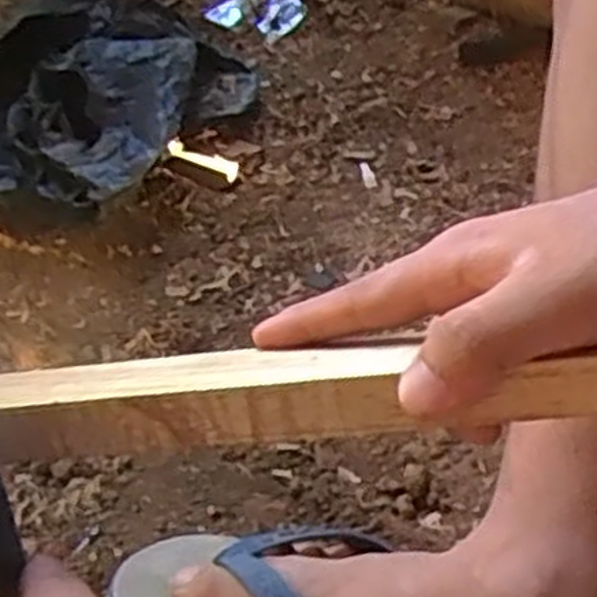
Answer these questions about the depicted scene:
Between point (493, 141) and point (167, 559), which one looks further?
point (493, 141)

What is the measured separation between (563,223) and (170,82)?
0.52m

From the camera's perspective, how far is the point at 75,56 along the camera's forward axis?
2.513 feet

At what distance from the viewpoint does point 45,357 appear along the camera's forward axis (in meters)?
0.67

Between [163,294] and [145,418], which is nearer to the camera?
[145,418]

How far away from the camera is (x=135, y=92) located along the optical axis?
2.511 ft

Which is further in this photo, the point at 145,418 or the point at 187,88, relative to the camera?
the point at 187,88

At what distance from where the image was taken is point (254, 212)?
29.39 inches

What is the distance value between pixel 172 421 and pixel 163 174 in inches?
19.11

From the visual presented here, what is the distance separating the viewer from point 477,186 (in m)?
0.75

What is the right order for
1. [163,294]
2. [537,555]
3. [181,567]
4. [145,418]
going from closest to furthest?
[145,418]
[537,555]
[181,567]
[163,294]

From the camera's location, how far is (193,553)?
54.0cm

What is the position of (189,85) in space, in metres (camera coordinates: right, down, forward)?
(-0.085, -0.166, 0.775)

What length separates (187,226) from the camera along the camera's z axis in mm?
746

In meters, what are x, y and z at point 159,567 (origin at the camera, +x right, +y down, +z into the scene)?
(-0.074, 0.144, 0.533)

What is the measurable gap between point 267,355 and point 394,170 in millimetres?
453

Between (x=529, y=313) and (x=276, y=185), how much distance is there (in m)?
0.51

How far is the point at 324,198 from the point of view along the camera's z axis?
75.2 cm

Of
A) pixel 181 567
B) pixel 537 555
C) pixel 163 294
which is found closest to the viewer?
pixel 537 555

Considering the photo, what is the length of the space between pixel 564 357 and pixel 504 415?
2.4cm

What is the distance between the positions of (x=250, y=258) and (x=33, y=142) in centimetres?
18.4

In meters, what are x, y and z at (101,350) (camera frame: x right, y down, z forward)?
(-0.133, 0.035, 0.677)

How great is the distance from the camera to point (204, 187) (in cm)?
75.7
